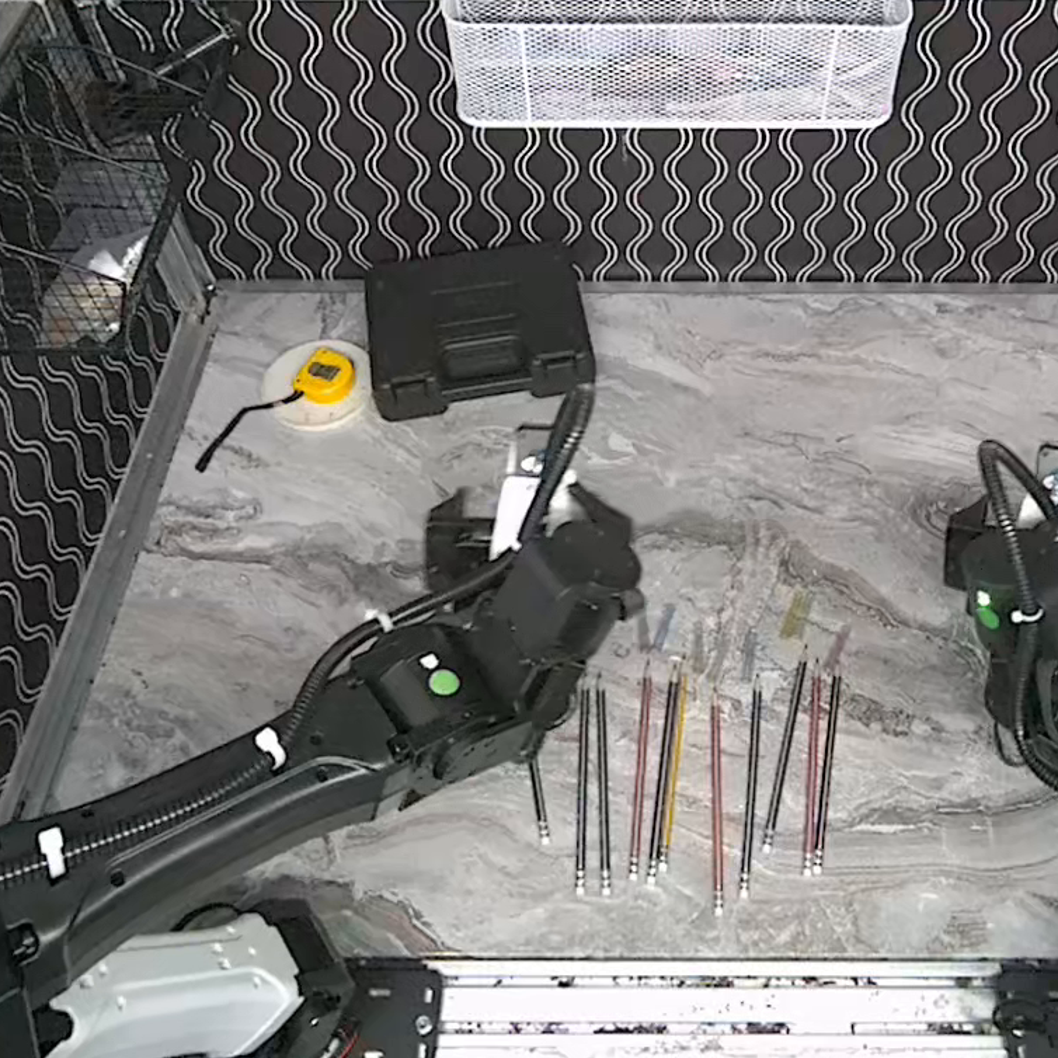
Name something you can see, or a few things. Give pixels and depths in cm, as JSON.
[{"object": "dark blue pencil", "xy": [664, 761], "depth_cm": 87.9}, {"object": "black plastic tool case", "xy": [441, 327], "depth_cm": 111.8}]
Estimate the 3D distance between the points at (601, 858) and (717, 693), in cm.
16.9
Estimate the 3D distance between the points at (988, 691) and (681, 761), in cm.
32.4
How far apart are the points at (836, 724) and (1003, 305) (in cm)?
56.2
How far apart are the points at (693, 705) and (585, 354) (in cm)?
38.2
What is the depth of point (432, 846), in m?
0.85
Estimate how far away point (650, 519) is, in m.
1.03
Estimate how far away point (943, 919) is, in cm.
81.1
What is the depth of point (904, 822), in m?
0.85
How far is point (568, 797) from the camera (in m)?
0.87
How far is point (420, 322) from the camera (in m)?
1.13
